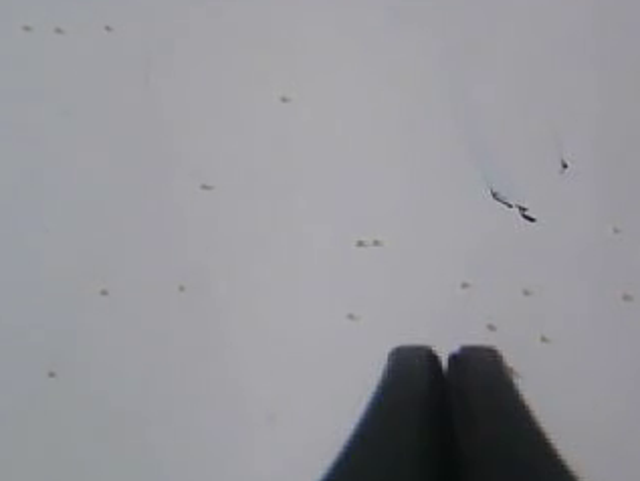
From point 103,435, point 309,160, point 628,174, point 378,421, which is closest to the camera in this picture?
point 378,421

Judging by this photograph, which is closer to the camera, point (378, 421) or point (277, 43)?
point (378, 421)

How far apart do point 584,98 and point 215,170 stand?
103mm

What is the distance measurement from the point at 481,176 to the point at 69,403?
5.28 inches

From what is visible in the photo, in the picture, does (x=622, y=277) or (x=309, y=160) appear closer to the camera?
(x=622, y=277)

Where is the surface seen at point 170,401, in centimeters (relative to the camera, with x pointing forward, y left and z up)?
(28.7, 4.1, -4.4)

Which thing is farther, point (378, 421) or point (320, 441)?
point (320, 441)

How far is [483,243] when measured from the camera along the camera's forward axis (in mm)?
256

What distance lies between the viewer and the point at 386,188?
0.26 meters

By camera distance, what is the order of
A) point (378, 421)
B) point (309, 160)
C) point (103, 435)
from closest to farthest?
1. point (378, 421)
2. point (309, 160)
3. point (103, 435)

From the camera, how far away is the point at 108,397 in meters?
0.29

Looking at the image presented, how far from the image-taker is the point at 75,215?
0.29 m

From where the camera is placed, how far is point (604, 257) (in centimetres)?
24.7

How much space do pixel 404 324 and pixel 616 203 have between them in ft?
0.21

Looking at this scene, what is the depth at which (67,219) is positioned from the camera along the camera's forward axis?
29.5 centimetres

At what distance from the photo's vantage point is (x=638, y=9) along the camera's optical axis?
0.24 metres

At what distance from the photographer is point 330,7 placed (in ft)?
0.88

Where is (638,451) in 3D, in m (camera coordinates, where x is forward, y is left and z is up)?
(0.247, -0.079, -0.053)

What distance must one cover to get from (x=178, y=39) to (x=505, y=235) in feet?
0.35

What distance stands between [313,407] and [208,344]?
0.112ft

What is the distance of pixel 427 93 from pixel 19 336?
13.7 centimetres

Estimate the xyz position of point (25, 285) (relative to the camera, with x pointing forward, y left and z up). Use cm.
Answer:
(30.0, 8.4, -1.2)

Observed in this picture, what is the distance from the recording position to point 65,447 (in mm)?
298
